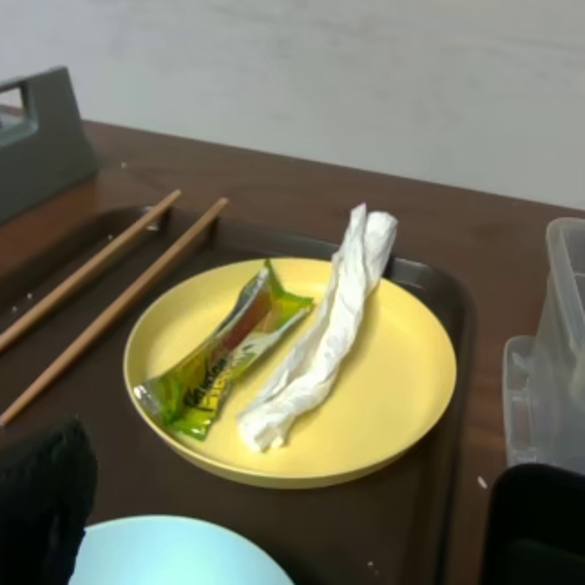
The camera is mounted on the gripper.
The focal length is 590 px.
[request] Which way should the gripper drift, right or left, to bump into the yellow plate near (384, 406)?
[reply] right
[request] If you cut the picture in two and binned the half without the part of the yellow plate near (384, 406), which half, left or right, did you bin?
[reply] left
